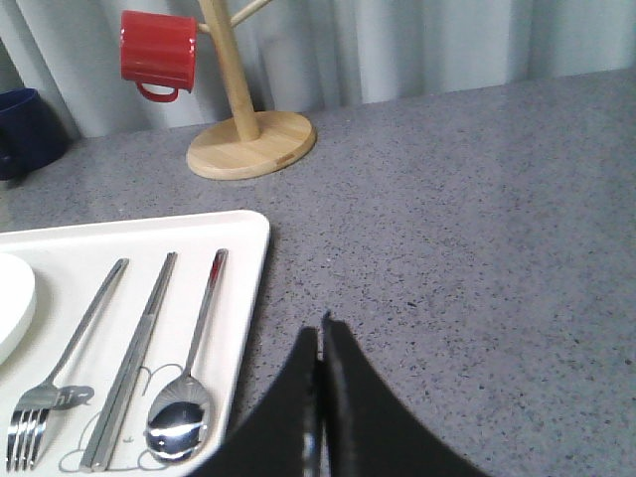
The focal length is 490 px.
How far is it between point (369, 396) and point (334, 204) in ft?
1.21

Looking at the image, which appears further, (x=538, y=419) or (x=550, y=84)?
(x=550, y=84)

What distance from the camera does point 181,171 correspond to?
54.4 centimetres

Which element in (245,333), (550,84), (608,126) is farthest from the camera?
(550,84)

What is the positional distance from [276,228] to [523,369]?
0.750 feet

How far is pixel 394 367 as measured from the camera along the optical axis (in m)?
0.30

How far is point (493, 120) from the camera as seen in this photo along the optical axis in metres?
0.53

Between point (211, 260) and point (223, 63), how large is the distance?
0.22 metres

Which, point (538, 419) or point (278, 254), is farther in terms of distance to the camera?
point (278, 254)

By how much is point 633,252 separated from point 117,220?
0.44 metres

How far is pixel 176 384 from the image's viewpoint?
0.29 meters

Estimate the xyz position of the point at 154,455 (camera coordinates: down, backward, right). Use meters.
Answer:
(0.126, -0.272, -0.088)

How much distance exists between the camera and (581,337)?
0.962 ft

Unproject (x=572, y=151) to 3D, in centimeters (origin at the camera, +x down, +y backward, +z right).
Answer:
(-7.0, -45.6, 23.8)

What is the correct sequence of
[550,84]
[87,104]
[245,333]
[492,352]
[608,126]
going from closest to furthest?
[492,352] < [245,333] < [608,126] < [550,84] < [87,104]

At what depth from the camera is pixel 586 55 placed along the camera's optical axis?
22.74 inches

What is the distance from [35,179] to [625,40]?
27.63 inches

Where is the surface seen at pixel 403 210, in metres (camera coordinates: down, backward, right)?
(-0.015, -0.423, 0.077)

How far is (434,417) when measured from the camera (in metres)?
0.27

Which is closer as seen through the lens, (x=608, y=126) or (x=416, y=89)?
(x=608, y=126)

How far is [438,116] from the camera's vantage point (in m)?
0.56

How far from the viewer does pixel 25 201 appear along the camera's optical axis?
1.778 ft
